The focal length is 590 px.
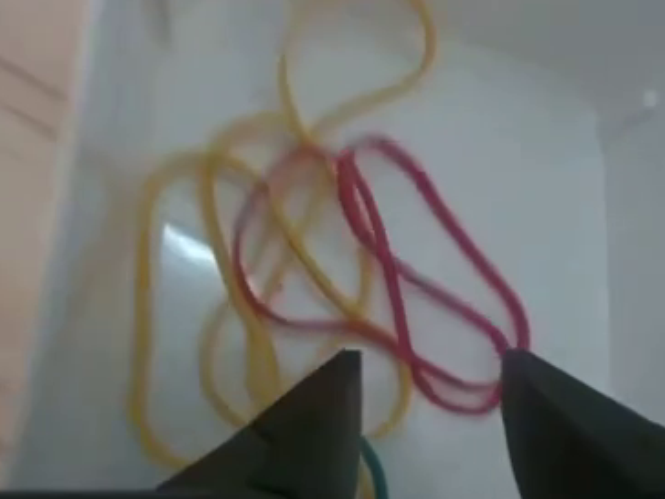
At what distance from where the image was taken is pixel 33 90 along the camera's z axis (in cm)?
13.9

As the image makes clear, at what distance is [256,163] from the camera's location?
0.480 feet

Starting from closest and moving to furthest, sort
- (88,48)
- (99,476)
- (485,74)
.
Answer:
(99,476) → (88,48) → (485,74)

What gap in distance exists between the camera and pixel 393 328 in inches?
5.69

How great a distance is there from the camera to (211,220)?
5.52 inches

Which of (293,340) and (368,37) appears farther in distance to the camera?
(368,37)

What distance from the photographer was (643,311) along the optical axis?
15.3 centimetres

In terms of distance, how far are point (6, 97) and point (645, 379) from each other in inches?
6.62

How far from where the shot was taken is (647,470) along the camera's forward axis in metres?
0.061

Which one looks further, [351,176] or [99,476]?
[351,176]

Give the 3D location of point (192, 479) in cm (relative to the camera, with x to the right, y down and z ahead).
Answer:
(-1.4, 2.4, 6.3)

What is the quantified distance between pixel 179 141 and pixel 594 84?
11.8cm

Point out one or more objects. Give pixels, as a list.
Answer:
- green strand (379, 485)
- red band (419, 276)

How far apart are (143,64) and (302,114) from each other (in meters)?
0.039

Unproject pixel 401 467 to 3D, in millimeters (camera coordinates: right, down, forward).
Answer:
(16, 51, 137)

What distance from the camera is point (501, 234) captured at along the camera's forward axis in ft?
0.518

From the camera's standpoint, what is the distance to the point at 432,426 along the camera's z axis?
14.1cm

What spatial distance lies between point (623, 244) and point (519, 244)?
0.031 meters
